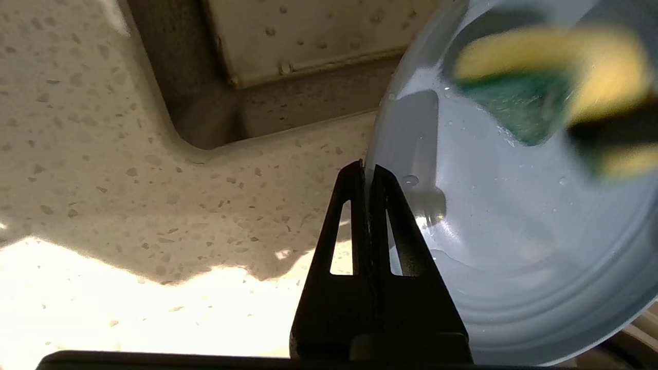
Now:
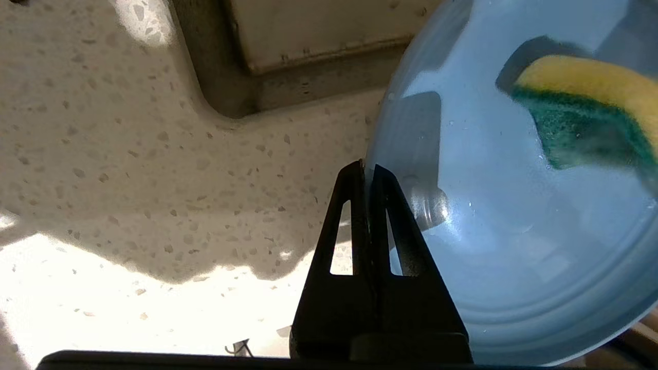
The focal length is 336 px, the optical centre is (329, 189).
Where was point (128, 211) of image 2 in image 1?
[99, 245]
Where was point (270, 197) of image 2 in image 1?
[243, 227]
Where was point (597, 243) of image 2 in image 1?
[571, 265]
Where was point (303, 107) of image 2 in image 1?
[273, 139]
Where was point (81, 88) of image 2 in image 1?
[46, 127]
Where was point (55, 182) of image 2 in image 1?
[22, 220]
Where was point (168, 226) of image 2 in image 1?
[140, 259]
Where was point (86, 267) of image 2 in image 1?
[56, 302]
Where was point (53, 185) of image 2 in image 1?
[20, 223]
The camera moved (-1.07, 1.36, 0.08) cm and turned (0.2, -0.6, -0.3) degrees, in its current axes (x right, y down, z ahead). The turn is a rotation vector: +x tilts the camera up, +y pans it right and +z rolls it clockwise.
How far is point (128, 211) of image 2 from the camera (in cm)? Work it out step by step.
Same point in image 1: (99, 245)
Lens distortion: small
With the camera's turn undone = (99, 245) rotated by (-0.2, 0.6, 0.3) degrees = (104, 245)
Parallax in y = 245 - 211 = 34 px
Pixels from centre = 245 - 189 = 56 px
Depth = (focal length · move down - pixels from centre · move ahead) / parallax = (336 · 1.36 - 56 · 0.08) / 34 = (456.96 - 4.48) / 34 = 452.48 / 34 = 13.3 cm
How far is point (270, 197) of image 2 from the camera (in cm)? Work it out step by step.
Same point in image 1: (243, 227)
Lens distortion: small
With the camera's turn undone = (243, 227) rotated by (-0.2, 0.6, 0.3) degrees = (247, 228)
Parallax in y = 228 - 197 = 31 px
Pixels from centre = 228 - 189 = 39 px
Depth = (focal length · move down - pixels from centre · move ahead) / parallax = (336 · 1.36 - 39 · 0.08) / 31 = (456.96 - 3.12) / 31 = 453.84 / 31 = 14.6 cm
